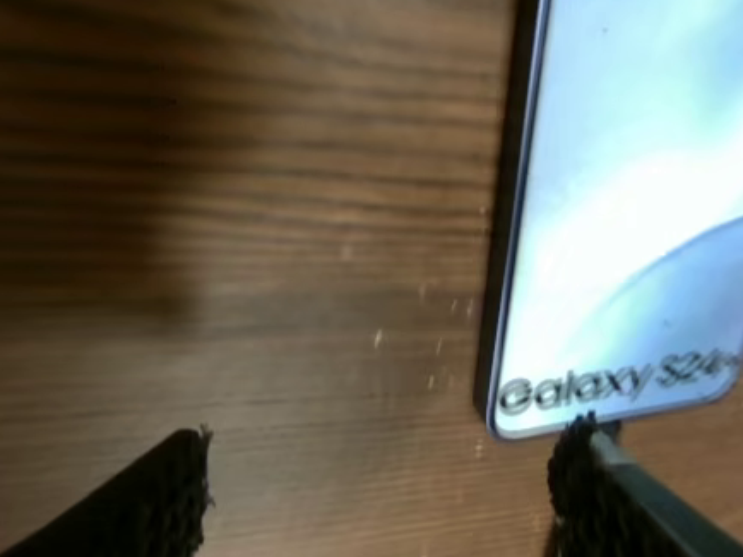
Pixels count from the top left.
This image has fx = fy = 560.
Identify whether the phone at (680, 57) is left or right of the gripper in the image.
Right
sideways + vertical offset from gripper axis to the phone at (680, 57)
6.4 centimeters to the right, 6.1 centimeters up
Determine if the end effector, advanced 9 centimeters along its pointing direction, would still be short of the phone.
No
